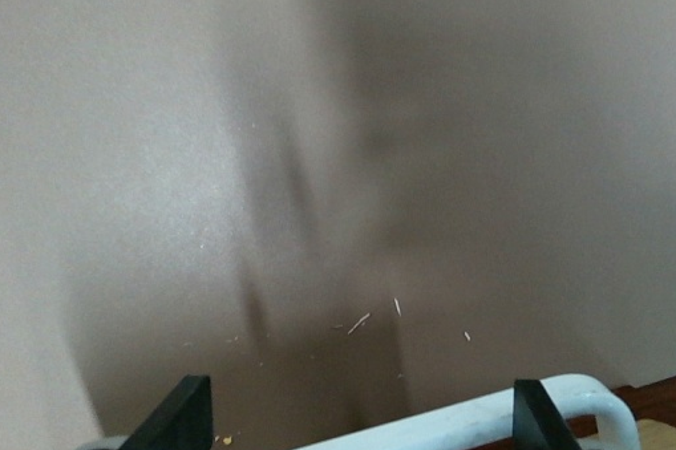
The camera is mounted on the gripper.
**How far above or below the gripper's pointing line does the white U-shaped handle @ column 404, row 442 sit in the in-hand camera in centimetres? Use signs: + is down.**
+1

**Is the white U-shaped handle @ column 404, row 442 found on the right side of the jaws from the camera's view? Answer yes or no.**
Yes

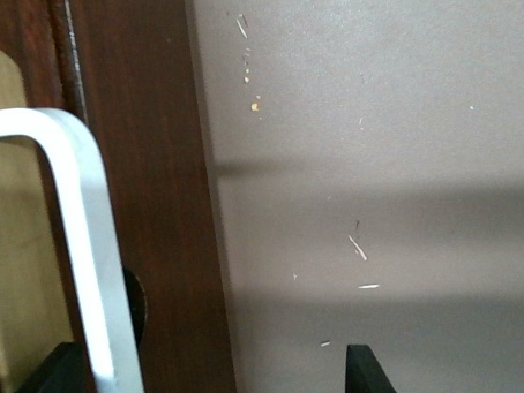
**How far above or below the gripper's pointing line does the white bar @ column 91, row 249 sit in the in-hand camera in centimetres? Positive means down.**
-5

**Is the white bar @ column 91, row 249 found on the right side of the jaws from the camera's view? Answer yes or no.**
No

